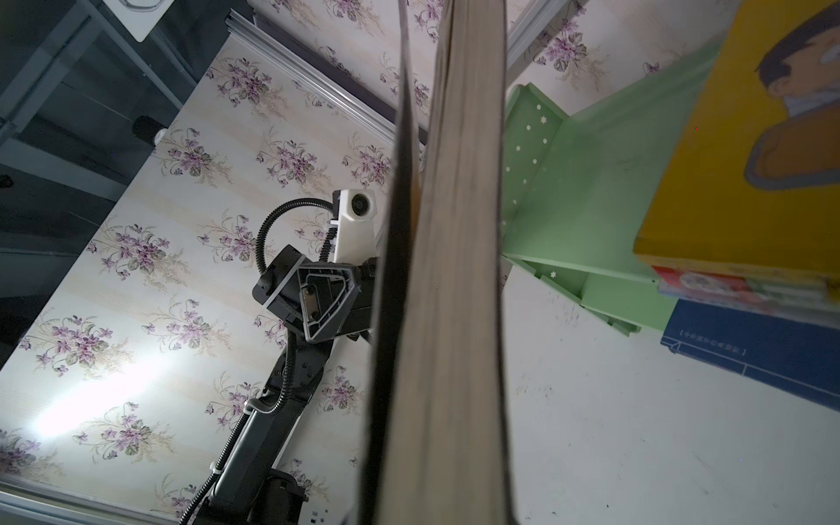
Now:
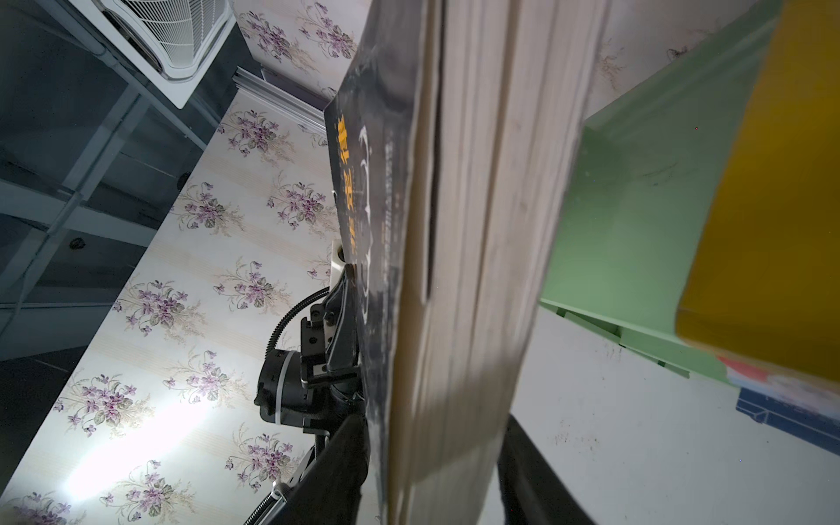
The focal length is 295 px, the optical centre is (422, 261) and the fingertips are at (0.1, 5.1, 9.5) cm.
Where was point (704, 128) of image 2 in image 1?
[662, 131]
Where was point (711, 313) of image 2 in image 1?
[657, 237]
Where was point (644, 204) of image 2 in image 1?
[612, 186]
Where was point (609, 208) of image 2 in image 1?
[586, 188]
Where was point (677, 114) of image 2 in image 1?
[645, 119]
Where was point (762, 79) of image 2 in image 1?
[698, 103]
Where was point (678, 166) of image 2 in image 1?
[643, 157]
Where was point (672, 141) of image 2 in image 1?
[639, 139]
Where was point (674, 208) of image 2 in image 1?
[635, 188]
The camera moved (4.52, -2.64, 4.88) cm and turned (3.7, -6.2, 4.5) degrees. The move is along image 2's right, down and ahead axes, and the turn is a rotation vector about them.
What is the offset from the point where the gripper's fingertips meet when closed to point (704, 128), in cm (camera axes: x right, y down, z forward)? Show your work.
Same point in image 1: (662, 131)
Lens distortion: small
Without the rotation = (662, 131) rotated by (-3.7, 6.2, -4.5) degrees = (700, 121)
Parallax in y = 121 - 128 = -7 px, too small to triangulate
Estimated depth: about 17.8 cm
Right of the camera: about 17.1 cm
Down from the camera: about -7.5 cm
From the fingertips = (right, down, depth) - fingertips = (17.1, -7.5, 17.8) - (0.1, 5.1, 9.5) = (17.0, -12.6, 8.3) cm
Between the fingers? no
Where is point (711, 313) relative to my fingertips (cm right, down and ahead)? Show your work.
Same point in image 1: (657, 237)
Lens distortion: small
Without the rotation = (657, 237) rotated by (-3.7, 6.2, -4.5) degrees = (711, 233)
Parallax in y = 233 - 313 = -80 px
Pixels from centre = 233 - 261 = -28 px
Depth = (focal length * move down - pixels from centre * move ahead) / parallax = (295 * (-2.64) - (-28) * 4.88) / (-80) = (-778.8 - (-136.64)) / (-80) = -642.16 / (-80) = 8.0 cm
Right of the camera = (x - centre x) * depth / focal length = (711 - 422) * 8.0 / 295 = 7.8 cm
Down from the camera = (y - centre y) * depth / focal length = (313 - 261) * 8.0 / 295 = 1.4 cm
From the fingertips = (right, down, depth) - fingertips = (7.8, 1.4, 8.0) - (0.1, 5.1, 9.5) = (7.7, -3.7, -1.5) cm
Between the fingers? no
